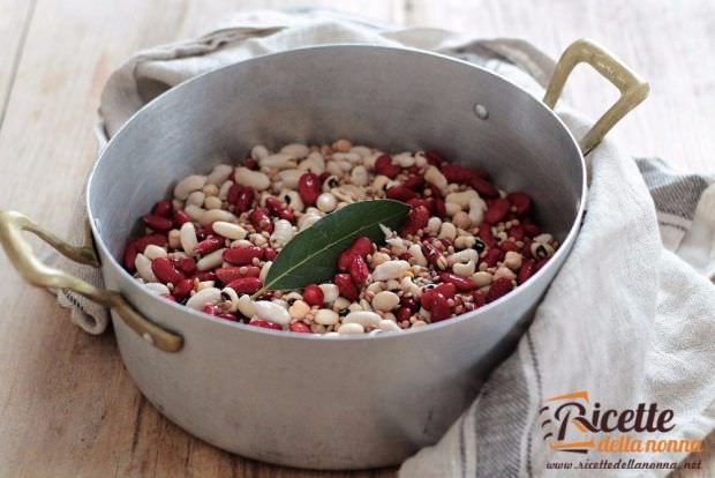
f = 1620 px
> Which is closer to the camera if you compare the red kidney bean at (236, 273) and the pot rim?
The pot rim is nearer the lens.
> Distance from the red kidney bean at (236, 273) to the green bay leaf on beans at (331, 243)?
The distance is about 4.4 cm.
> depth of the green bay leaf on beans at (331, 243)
I'd estimate 72.4 cm.
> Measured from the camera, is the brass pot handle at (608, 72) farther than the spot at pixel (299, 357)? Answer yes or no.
Yes
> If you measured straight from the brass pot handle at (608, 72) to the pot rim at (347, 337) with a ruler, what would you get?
My estimate is 19.4 cm.
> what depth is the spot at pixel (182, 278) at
The spot at pixel (182, 278) sits about 72.4 cm away.
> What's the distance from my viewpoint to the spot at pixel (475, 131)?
Depth: 78.5 cm.
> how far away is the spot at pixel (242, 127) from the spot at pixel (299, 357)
Best guess: 20.9 cm.
